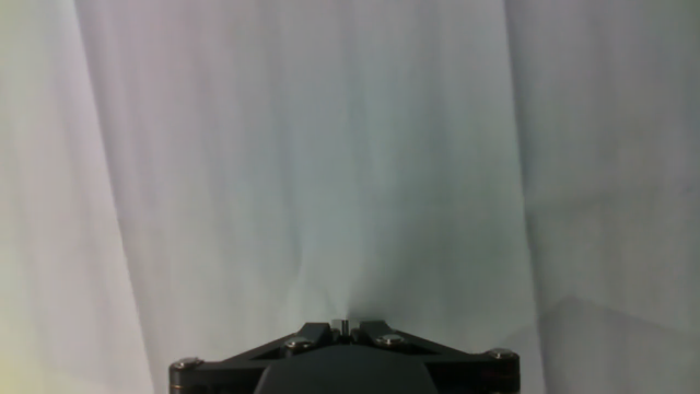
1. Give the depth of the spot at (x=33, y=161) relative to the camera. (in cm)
25.4 cm
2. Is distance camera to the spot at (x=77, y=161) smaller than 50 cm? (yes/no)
yes
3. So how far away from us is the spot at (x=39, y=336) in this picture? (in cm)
26.6 cm
